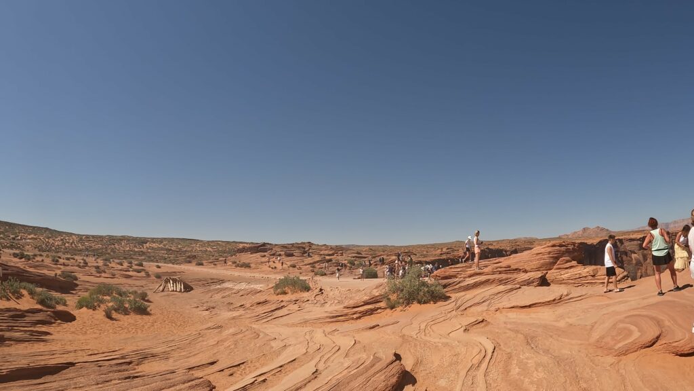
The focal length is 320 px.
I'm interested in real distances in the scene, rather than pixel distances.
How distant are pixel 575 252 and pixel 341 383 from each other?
16.2 metres

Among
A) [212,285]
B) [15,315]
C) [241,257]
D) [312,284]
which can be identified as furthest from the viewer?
[241,257]

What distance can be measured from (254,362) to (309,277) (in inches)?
1209

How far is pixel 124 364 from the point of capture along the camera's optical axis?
7.90m

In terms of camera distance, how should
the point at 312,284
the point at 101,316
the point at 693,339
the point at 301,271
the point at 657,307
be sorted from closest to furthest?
the point at 693,339 → the point at 657,307 → the point at 101,316 → the point at 312,284 → the point at 301,271

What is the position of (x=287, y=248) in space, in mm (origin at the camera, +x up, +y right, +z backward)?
(-12459, -14228, -76062)

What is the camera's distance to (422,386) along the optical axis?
6234 millimetres

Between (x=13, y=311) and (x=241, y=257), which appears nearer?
(x=13, y=311)

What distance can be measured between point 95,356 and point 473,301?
12.3 metres

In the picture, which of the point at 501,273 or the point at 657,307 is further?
the point at 501,273

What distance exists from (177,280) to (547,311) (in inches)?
1338

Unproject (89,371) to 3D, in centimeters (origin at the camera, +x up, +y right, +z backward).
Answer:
(-383, -560, -698)

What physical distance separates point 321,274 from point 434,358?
3293 centimetres

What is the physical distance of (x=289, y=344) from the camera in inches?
380

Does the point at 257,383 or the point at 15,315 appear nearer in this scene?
the point at 257,383

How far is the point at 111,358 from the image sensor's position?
8.18 meters

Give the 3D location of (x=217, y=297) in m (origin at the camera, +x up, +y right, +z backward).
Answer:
(-9.29, -11.83, -29.22)

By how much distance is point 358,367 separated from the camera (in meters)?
6.29

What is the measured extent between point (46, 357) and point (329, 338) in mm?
7134

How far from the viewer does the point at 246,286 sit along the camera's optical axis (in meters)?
33.9

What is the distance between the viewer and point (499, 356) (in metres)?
7.06

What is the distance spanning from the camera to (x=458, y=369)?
22.2ft

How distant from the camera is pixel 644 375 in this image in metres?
5.61
